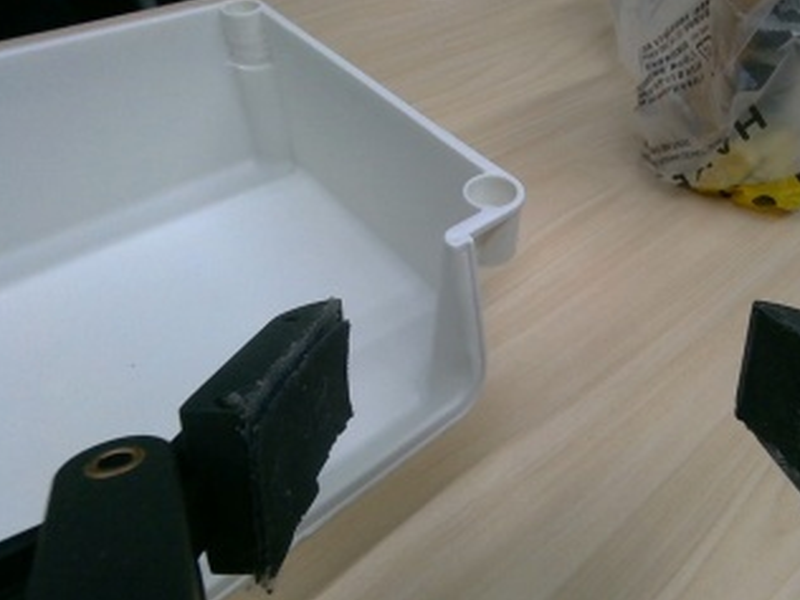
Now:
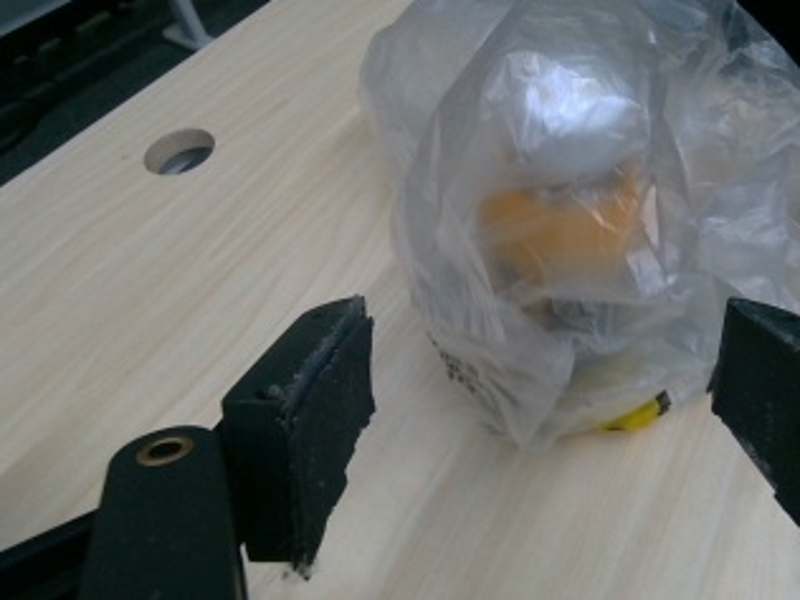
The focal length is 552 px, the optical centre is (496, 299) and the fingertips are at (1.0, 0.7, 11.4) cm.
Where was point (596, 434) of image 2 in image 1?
[744, 203]
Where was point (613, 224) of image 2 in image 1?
out of view
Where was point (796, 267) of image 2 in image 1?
out of view
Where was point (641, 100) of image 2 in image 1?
out of view
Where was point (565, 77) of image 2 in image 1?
out of view
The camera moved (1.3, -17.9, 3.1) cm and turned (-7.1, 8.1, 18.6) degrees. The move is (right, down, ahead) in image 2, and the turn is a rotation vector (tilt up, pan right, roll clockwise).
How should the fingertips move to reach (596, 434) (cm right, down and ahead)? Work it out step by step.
In image 1: (744, 203)
Lens distortion: small
Corrected for the turn = (744, 203) rotated by (7.1, -8.1, -18.6) degrees = (611, 76)
Disparity in y = 76 - 434 = -358 px
Pixels from centre = 76 - 299 = -223 px
Depth = (focal length × move down - pixels from centre × move ahead) / disparity = (552 × (-17.9) - (-223) × 3.1) / (-358) = (-9880.8 - (-691.3)) / (-358) = -9189.5 / (-358) = 25.7 cm
Right of the camera = (x - centre x) × depth / focal length = (596 - 496) × 25.7 / 552 = 4.7 cm
Down from the camera = (y - centre y) × depth / focal length = (434 - 299) × 25.7 / 552 = 6.3 cm
From the fingertips = (right, down, depth) - fingertips = (4.7, 6.3, 25.7) - (1.0, 0.7, 11.4) = (3.7, 5.6, 14.3) cm
Would the fingertips close on that exact spot? no
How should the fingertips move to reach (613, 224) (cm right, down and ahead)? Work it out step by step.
In image 1: out of view, so can't triangulate
Estimated depth ≈ 16.3 cm
Right of the camera = (x - centre x) × depth / focal length = (613 - 496) × 16.3 / 552 = 3.5 cm
Down from the camera = (y - centre y) × depth / focal length = (224 - 299) × 16.3 / 552 = -2.2 cm
From the fingertips = (right, down, depth) - fingertips = (3.5, -2.2, 16.3) - (1.0, 0.7, 11.4) = (2.5, -2.9, 4.9) cm
Would the fingertips close on that exact spot? no
